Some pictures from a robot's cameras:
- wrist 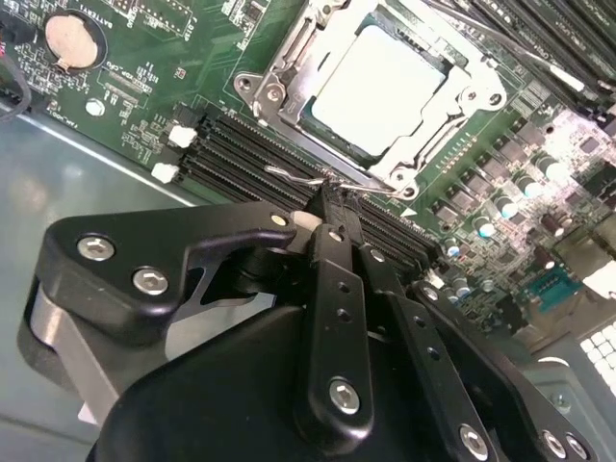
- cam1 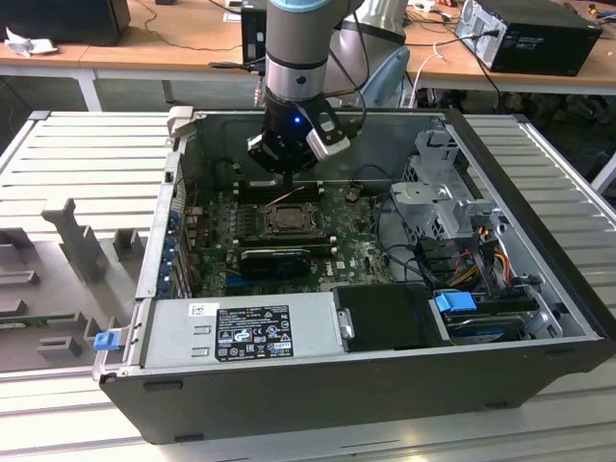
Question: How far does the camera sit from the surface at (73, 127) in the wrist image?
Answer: about 7.0 inches

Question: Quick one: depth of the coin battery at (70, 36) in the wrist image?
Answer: about 5.9 inches

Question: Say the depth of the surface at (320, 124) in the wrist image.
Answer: about 6.7 inches

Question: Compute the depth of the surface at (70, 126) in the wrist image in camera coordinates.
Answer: about 7.0 inches

